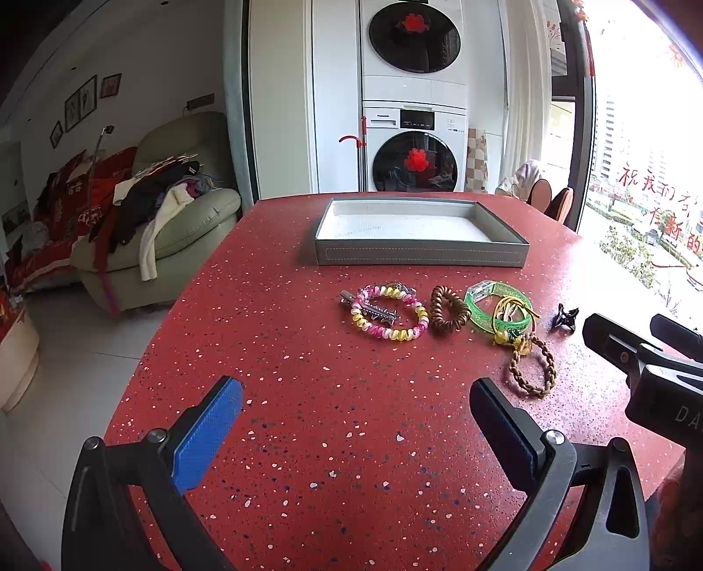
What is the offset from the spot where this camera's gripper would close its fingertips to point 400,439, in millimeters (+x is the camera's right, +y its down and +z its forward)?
(29, 53, 22)

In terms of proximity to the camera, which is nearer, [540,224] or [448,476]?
[448,476]

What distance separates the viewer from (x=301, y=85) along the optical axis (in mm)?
884

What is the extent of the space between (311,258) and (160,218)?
0.938 m

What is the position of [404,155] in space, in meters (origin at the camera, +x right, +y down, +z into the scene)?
(0.271, -0.792, 1.314)

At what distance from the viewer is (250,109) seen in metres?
0.935

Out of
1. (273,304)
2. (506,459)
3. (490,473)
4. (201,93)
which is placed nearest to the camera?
(506,459)

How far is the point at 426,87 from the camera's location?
1073mm

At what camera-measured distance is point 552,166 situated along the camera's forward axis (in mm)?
1333

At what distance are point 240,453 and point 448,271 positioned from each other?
0.293 metres

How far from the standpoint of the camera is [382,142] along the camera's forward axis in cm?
127.9

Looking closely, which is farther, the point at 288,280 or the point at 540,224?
the point at 540,224

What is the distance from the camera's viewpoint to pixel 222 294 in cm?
29.9

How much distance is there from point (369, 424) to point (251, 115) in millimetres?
1298

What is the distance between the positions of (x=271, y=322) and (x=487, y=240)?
1.151 feet

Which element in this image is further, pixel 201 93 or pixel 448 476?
pixel 201 93

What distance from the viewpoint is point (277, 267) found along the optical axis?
34.5 centimetres

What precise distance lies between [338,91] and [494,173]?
1097 mm

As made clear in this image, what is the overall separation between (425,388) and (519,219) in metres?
0.520

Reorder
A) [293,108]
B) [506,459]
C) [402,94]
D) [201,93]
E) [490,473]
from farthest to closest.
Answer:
1. [201,93]
2. [402,94]
3. [293,108]
4. [490,473]
5. [506,459]

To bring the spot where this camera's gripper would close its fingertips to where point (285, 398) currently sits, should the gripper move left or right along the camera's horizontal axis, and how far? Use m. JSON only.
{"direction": "left", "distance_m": 0.049}

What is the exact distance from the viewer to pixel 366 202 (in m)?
0.483

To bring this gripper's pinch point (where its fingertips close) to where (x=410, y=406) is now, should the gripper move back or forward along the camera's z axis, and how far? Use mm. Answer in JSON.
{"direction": "forward", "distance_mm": 43}

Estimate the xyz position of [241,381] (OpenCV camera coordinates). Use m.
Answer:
(-0.089, 0.064, 0.196)

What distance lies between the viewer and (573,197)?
37.03 inches

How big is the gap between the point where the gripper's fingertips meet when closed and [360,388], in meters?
0.066

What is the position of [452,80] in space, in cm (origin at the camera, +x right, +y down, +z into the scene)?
(52.7, -118.5, 102.9)
